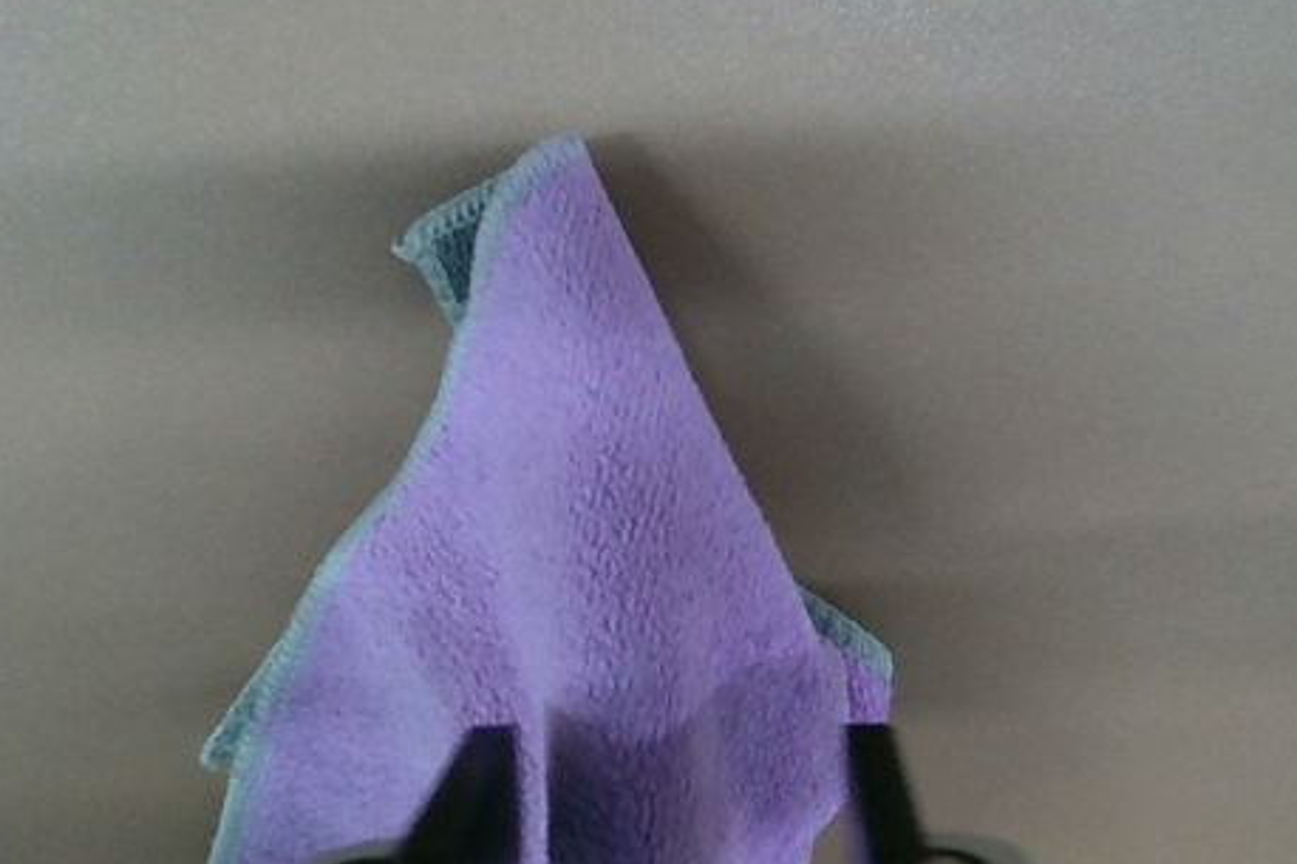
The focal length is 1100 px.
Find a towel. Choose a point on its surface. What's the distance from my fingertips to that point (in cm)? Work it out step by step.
Where the fingertips would meet: at (682, 774), depth: about 16.4 cm
Towel: at (567, 576), depth: about 16.7 cm
Forward = object depth - fingertip depth = 16.7 - 16.4 = 0.3 cm
Right of the fingertips: about -1.8 cm
Down from the fingertips: about -2.9 cm
Distance = sqrt(forward^2 + right^2 + down^2) = sqrt(0.3^2 + (-1.8)^2 + (-2.9)^2) = 3.4 cm
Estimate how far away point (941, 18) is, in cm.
18.2
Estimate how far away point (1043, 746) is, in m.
0.221
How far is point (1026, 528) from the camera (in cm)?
20.8
